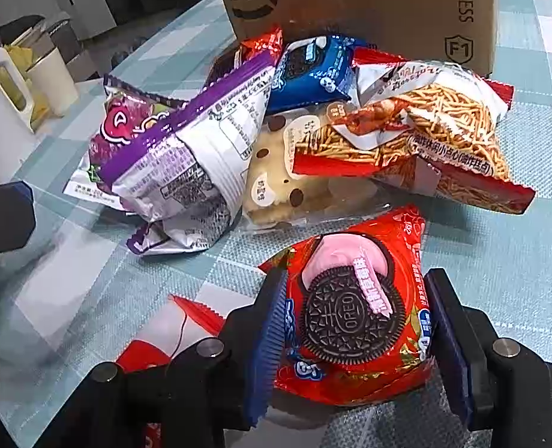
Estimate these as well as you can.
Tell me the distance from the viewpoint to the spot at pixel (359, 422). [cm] Approximately 10.9 cm.
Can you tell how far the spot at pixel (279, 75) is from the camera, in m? Depth: 0.211 m.
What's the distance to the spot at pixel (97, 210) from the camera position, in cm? About 23.5 cm.
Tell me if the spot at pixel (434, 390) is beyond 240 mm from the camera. no
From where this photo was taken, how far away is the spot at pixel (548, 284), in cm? I'd estimate 10.8 cm.
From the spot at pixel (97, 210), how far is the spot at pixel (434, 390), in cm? Approximately 22.6 cm.
